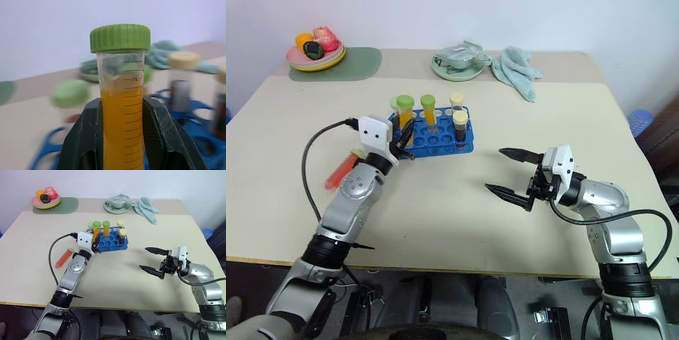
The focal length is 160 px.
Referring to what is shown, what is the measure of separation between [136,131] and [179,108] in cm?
14.7

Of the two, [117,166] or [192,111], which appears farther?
[192,111]

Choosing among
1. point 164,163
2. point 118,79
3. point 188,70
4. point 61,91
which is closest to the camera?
point 164,163

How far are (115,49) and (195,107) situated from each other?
0.190 meters

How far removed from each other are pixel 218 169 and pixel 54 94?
7.02 inches

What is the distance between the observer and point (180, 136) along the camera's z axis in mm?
64

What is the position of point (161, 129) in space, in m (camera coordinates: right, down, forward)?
(0.020, 0.018, 0.066)

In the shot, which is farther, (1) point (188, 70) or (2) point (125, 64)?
(1) point (188, 70)

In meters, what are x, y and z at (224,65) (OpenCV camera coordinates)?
(0.107, -0.018, 0.156)

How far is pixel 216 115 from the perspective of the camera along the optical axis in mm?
170

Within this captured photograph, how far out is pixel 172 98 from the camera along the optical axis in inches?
8.54

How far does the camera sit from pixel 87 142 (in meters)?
0.061

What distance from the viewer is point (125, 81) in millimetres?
82

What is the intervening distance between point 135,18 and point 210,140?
0.552m

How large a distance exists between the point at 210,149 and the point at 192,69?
8.7 centimetres

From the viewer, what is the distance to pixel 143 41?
8.0 centimetres

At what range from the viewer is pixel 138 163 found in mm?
94

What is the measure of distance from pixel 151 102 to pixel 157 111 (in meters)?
0.010

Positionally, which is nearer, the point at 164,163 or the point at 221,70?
the point at 164,163

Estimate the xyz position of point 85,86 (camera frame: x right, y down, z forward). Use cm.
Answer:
(-2.4, 0.2, 13.8)

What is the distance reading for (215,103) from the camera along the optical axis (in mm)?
170

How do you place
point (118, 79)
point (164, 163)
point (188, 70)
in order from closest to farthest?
point (164, 163) → point (118, 79) → point (188, 70)

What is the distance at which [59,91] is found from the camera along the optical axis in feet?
0.429
